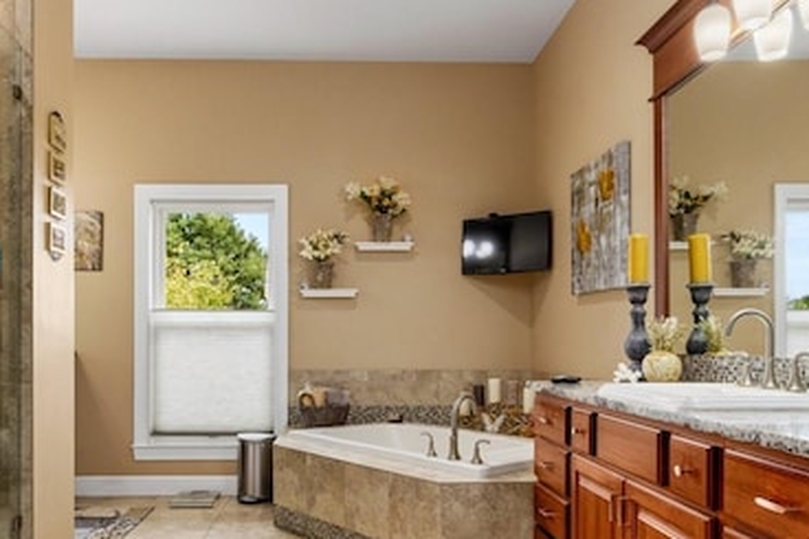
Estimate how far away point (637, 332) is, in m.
2.778
